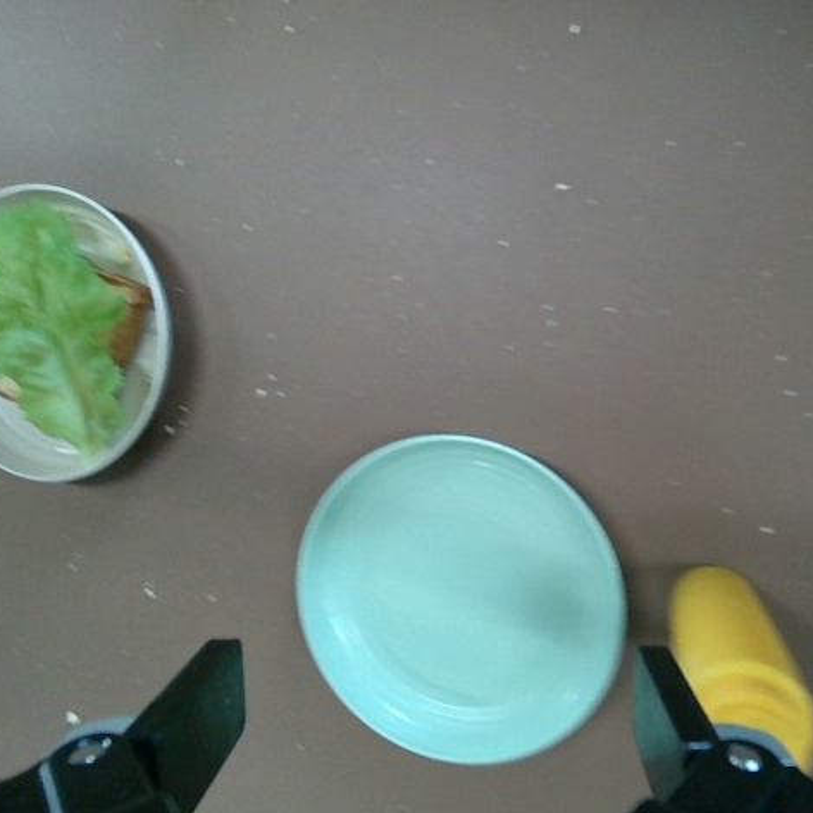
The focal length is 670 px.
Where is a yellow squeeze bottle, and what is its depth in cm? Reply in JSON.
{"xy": [734, 658], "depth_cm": 26.0}
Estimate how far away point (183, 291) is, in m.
0.446
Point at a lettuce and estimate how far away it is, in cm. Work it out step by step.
Pixel: (45, 314)
Edge pixels: (44, 430), (48, 205)
Size in the image = sqrt((48 - 44)^2 + (430 - 205)^2) = 225 px
Real size: about 15.1 cm
Depth = focal length * real size / size in the image = 670 * 15.1 / 225 = 45.0 cm
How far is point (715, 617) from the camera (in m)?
0.311
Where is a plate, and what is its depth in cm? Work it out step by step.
Pixel: (462, 595)
Edge pixels: (298, 600), (624, 600)
Size in the image = 624 - 298 = 326 px
Real size: about 19.8 cm
Depth = focal length * real size / size in the image = 670 * 19.8 / 326 = 40.7 cm
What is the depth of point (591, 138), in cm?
37.6
